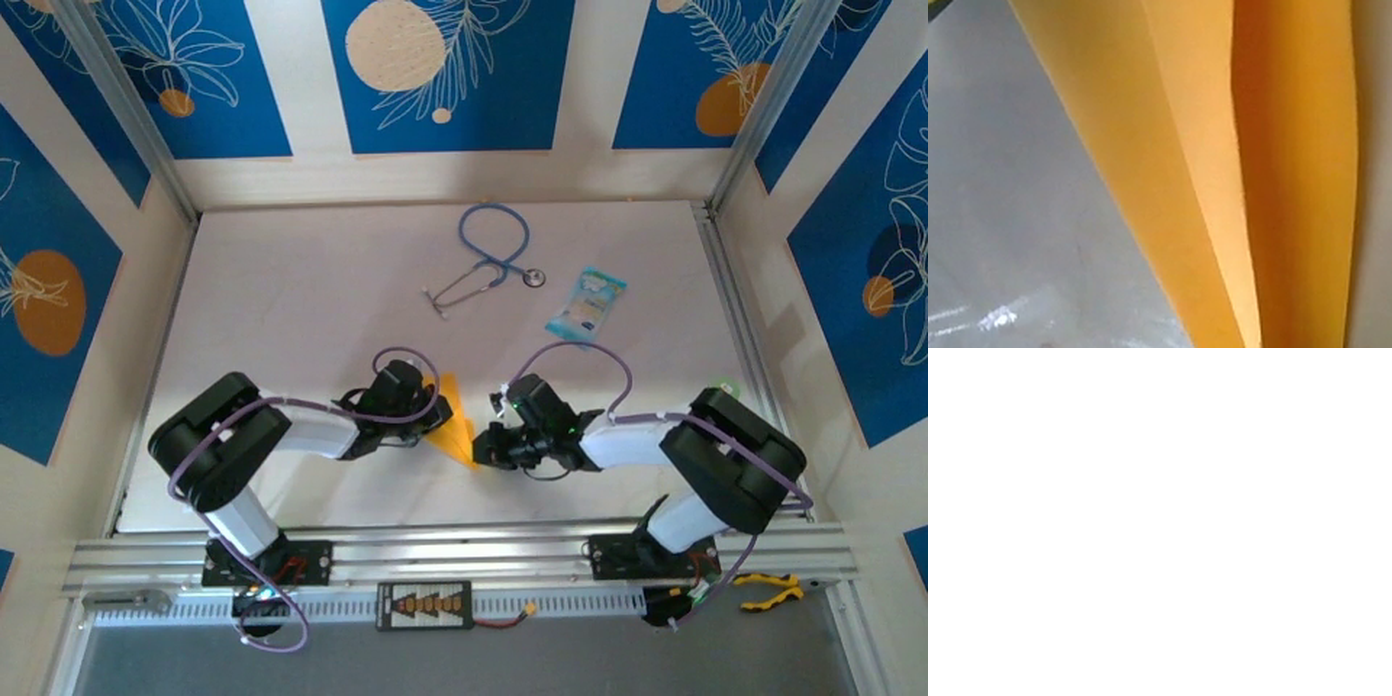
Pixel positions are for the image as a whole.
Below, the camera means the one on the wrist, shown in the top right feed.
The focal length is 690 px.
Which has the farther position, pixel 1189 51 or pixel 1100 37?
pixel 1100 37

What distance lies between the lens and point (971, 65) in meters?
0.168

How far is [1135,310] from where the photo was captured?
13.2 centimetres

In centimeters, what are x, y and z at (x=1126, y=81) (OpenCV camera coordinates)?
(-0.5, -1.4, 10.8)

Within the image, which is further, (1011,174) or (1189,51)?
(1011,174)

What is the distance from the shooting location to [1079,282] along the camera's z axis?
0.148 metres

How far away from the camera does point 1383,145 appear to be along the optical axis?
0.249 ft

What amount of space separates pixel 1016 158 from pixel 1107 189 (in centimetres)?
3.8

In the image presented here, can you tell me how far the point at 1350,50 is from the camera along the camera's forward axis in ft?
0.244

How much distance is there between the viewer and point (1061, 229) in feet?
0.491

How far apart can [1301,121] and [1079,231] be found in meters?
0.073

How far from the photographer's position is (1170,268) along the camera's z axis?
0.359ft

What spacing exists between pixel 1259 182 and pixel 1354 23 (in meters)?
0.023

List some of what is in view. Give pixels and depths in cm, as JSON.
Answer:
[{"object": "folded paper", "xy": [1296, 79], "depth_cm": 7.8}]

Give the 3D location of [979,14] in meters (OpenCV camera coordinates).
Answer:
(-0.040, -0.036, 0.158)

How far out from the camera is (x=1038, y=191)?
0.154m

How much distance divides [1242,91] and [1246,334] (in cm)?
3.5

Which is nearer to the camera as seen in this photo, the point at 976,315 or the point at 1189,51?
the point at 1189,51
